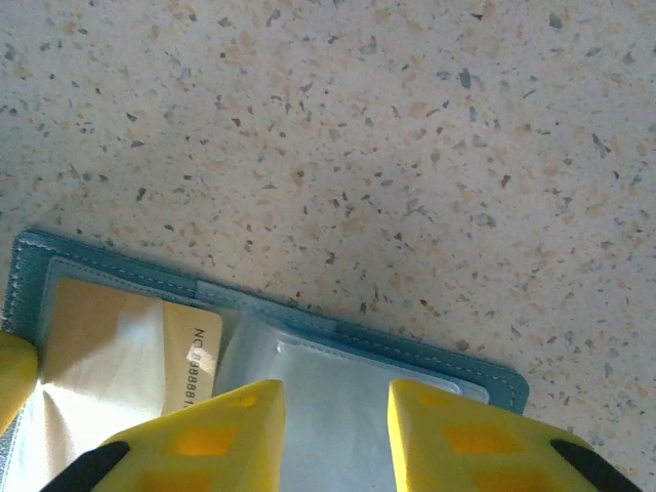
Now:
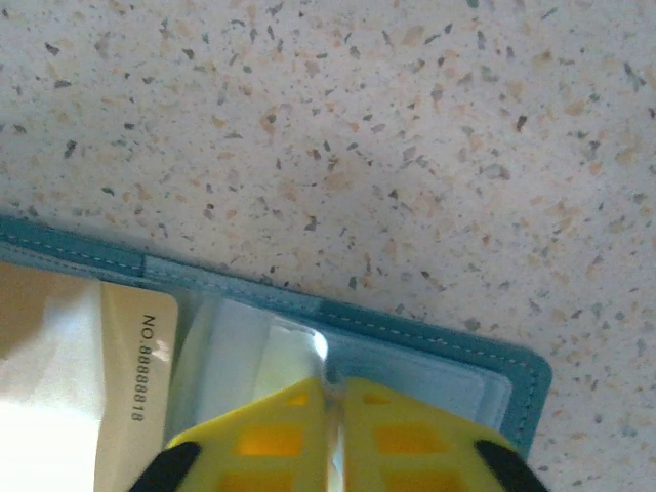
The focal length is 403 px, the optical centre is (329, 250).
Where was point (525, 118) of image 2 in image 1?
[509, 177]
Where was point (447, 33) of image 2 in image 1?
[445, 108]
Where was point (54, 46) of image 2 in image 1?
[133, 115]
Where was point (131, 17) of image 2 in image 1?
[193, 93]
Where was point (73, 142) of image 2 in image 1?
[143, 189]
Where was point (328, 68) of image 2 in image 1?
[347, 134]
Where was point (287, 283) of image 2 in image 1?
[310, 306]
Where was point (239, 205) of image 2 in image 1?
[272, 242]
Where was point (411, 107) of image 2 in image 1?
[414, 166]
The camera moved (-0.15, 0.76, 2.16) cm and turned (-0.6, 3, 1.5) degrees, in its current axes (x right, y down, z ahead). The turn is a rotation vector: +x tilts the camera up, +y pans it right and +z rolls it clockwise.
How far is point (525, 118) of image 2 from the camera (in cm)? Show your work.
Same point in image 1: (509, 177)
Lens distortion: small
Without the rotation = (509, 177) rotated by (0.6, -3, -1.5) degrees = (483, 170)
Shift in y = 170 - 118 = 52 px
Pixels from centre = 170 - 250 = -80 px
Depth = (focal length * move down - pixels from centre * move ahead) / shift = (403 * 0.76 - (-80) * 2.16) / 52 = (306.28 - (-172.8)) / 52 = 479.08 / 52 = 9.2 cm
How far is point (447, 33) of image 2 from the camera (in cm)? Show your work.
Same point in image 1: (445, 108)
Lens distortion: small
Without the rotation = (445, 108) rotated by (0.6, -3, -1.5) degrees = (419, 102)
Shift in y = 102 - 33 = 69 px
Pixels from centre = 102 - 250 = -148 px
Depth = (focal length * move down - pixels from centre * move ahead) / shift = (403 * 0.76 - (-148) * 2.16) / 69 = (306.28 - (-319.68)) / 69 = 625.96 / 69 = 9.1 cm
